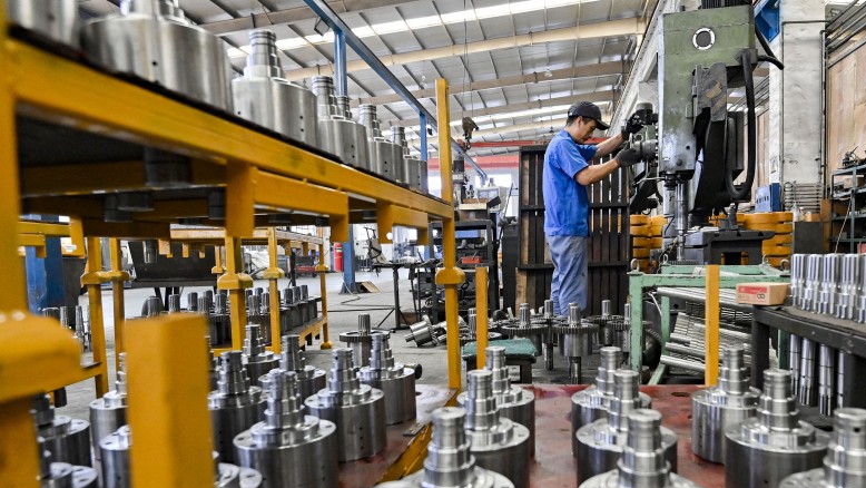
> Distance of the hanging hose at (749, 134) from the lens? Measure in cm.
Approx. 335.9 cm.
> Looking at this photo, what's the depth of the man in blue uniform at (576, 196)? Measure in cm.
Approx. 416.5 cm.
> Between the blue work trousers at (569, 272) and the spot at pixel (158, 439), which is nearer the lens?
The spot at pixel (158, 439).
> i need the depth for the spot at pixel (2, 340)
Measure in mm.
Approx. 865 mm.
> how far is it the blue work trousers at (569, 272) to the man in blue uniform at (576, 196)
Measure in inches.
Approx. 19.0 in.
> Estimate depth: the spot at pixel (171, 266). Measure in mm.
Approx. 5076 mm.
